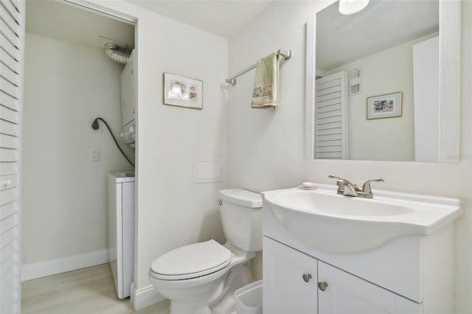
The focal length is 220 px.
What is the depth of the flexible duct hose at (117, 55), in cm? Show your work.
Opposite edges: (104, 46), (128, 60)
True size ≈ 26.1 cm
Apparent size = √((128 - 104)² + (60 - 46)²) = 28 px
Depth = focal length × true size / apparent size = 220 × 26.1 / 28 = 205.1 cm
